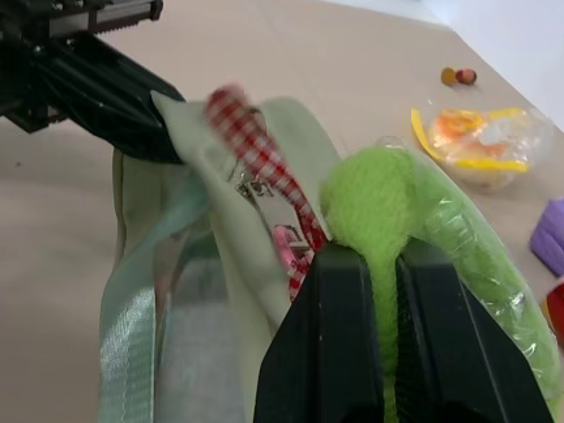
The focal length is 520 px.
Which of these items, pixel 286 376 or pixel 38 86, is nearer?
pixel 286 376

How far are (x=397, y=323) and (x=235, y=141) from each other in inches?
4.46

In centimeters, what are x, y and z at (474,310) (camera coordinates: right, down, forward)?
(2.7, 1.4, 7.2)

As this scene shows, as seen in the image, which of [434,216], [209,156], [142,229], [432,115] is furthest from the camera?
[432,115]

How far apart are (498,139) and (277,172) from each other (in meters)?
0.333

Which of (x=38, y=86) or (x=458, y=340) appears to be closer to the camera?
(x=458, y=340)

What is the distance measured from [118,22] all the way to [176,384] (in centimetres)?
16.0

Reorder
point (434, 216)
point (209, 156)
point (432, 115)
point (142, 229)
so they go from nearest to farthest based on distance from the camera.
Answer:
1. point (434, 216)
2. point (209, 156)
3. point (142, 229)
4. point (432, 115)

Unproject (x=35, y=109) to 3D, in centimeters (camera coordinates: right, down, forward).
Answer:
(-9.7, -4.1, 20.9)

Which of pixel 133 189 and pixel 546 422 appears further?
pixel 133 189

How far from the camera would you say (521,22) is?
741mm

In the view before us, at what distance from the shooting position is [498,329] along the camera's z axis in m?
0.070

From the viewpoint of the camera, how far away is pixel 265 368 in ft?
0.231

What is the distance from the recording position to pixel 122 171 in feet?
0.722

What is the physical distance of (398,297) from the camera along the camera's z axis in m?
0.081

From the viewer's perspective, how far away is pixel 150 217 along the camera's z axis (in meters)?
0.224

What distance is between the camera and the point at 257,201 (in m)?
0.168

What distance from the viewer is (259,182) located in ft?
0.563

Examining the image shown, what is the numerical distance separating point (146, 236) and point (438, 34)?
76.6 centimetres

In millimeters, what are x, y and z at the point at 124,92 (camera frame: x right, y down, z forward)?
(-58, -44, 194)

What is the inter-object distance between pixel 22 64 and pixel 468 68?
2.328ft

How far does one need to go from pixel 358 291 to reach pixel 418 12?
0.939m

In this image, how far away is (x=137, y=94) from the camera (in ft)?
0.639
